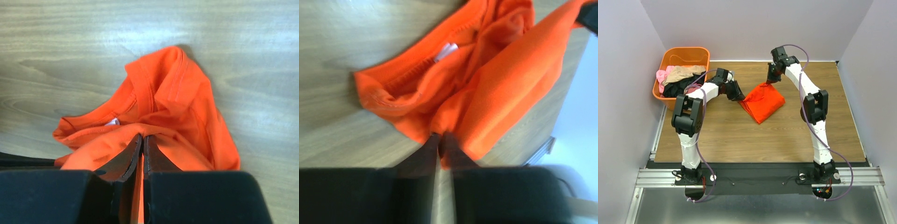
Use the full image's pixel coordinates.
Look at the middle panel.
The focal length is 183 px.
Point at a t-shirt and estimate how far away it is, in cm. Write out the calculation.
Pixel: (486, 84)
Edge pixels: (397, 129), (577, 14)
Size in the image = √((577 - 397)² + (129 - 14)²) = 214 px
Actual size ≈ 19.1 cm
Distance = focal length × actual size / size in the image = 183 × 19.1 / 214 = 16.3 cm
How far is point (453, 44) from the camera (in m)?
0.186
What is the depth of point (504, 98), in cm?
14.9
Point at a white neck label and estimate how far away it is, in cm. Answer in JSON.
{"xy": [446, 50], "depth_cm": 18.3}
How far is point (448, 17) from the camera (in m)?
0.174
